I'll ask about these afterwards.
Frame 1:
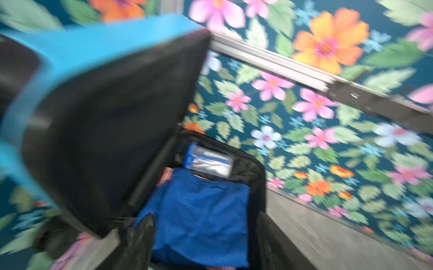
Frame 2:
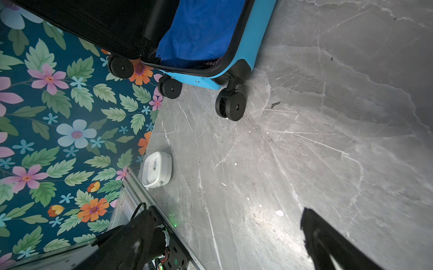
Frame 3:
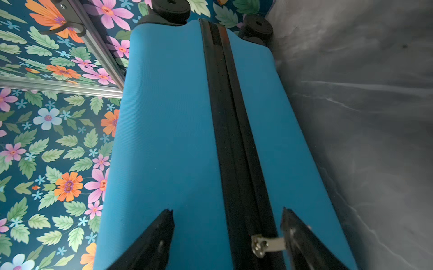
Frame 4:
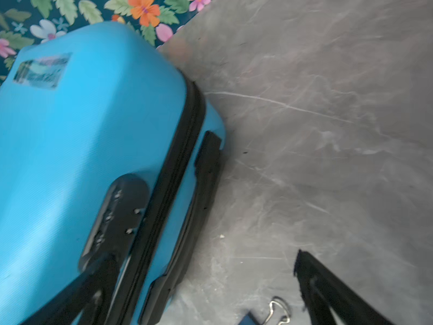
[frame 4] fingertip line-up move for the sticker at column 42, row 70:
left: 16.1 cm / up: 7.7 cm
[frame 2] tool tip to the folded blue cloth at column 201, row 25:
42.5 cm
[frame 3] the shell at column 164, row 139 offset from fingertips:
left: 4.5 cm / up: 3.0 cm / forward: 3.8 cm
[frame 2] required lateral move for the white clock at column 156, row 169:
left
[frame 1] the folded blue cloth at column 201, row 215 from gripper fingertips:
36.2 cm
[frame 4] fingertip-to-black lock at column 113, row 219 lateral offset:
left: 6.8 cm
